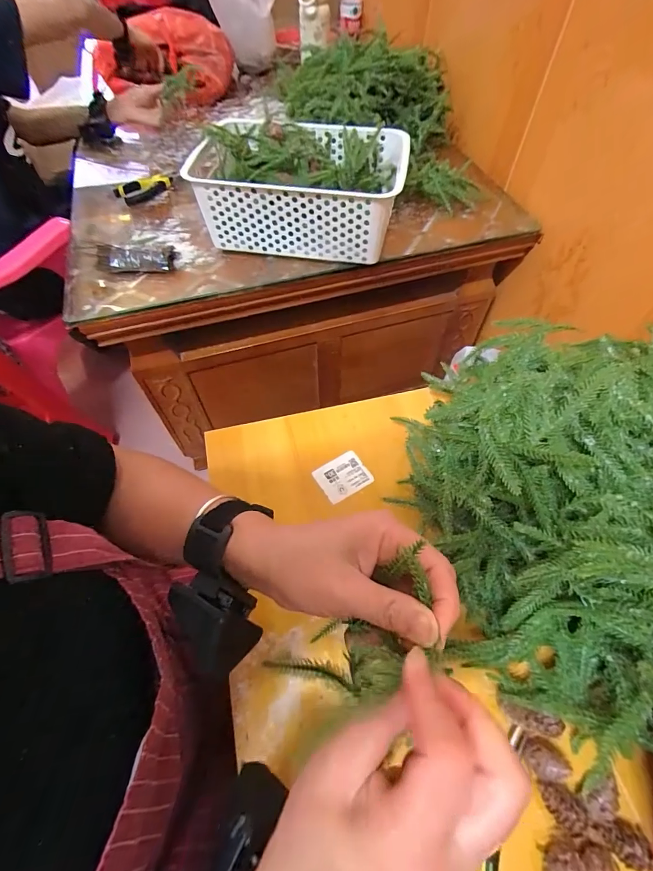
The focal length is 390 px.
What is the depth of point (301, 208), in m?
0.56
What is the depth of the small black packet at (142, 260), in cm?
60.7
